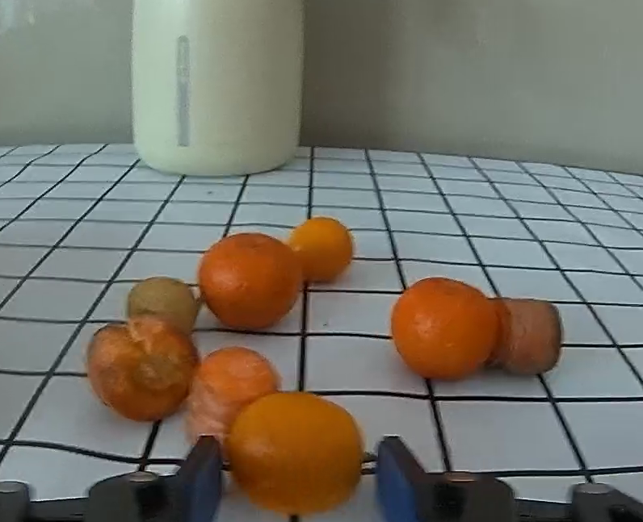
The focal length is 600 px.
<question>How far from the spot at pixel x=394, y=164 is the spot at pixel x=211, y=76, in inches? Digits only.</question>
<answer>6.8</answer>
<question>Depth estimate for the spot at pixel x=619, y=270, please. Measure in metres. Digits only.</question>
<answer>0.329</answer>
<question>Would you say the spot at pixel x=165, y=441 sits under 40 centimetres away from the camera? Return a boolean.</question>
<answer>True</answer>
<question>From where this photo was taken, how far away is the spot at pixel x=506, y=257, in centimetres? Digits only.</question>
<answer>33.3</answer>
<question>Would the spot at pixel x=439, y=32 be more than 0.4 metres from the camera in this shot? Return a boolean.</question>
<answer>True</answer>
